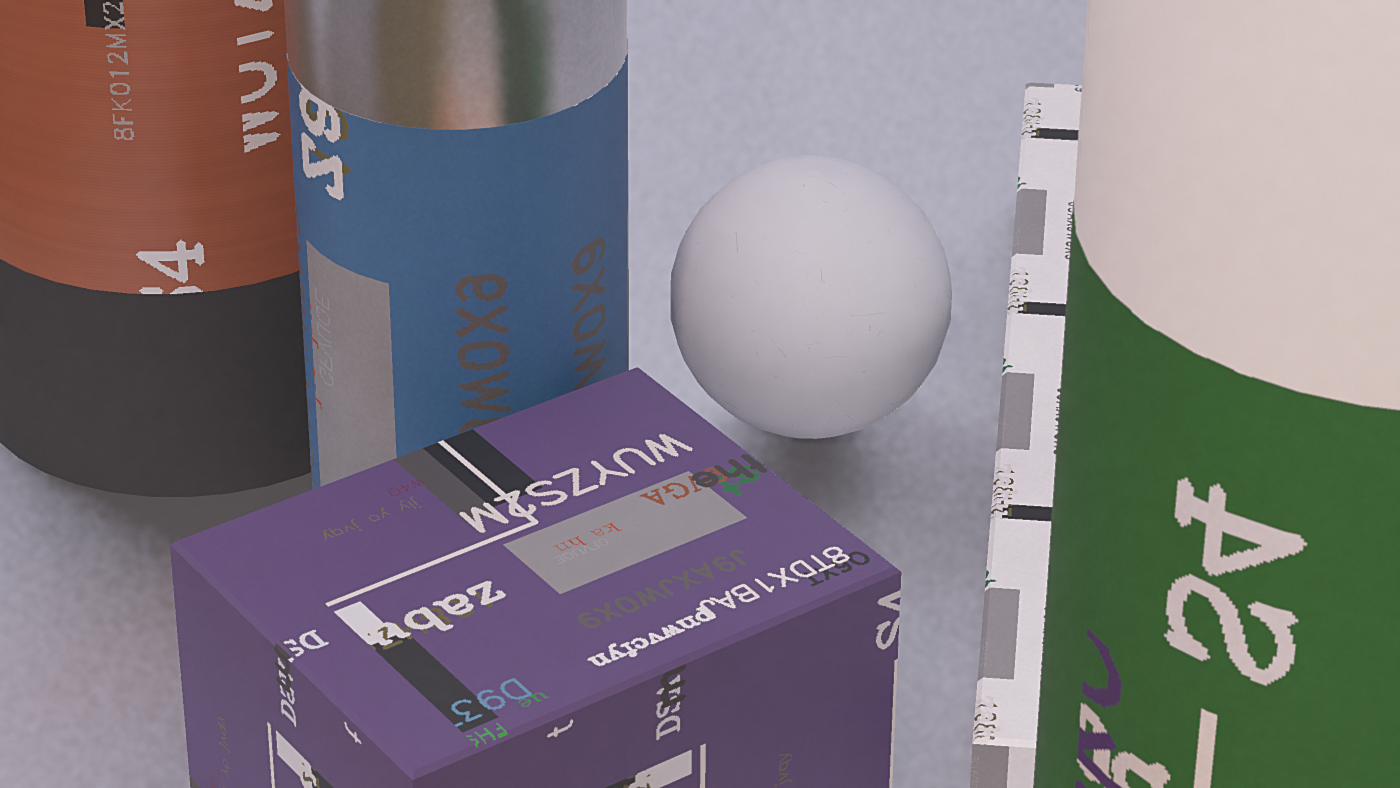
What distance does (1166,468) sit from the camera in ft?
1.371

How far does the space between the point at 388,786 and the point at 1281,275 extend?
17.2cm

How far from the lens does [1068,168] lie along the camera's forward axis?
0.693 metres

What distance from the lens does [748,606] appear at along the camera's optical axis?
0.543 m

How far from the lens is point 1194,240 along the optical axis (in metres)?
0.401

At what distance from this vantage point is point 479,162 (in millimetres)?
565

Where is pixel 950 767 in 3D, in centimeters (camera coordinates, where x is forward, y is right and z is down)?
(58.8, 3.8, 5.7)

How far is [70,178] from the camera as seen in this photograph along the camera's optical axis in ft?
2.020

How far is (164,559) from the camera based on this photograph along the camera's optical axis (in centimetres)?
63.2

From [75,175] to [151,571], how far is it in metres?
0.066

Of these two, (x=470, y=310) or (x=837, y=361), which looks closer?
(x=470, y=310)

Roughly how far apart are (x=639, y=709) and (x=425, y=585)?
0.038 metres

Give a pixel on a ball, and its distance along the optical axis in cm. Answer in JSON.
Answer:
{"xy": [810, 297], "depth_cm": 63.2}

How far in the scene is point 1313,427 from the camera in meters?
0.403

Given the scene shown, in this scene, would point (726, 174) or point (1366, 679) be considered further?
point (726, 174)

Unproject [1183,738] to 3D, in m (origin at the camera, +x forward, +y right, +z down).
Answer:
(0.433, 0.054, 0.039)

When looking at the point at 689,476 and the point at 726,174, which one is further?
the point at 726,174
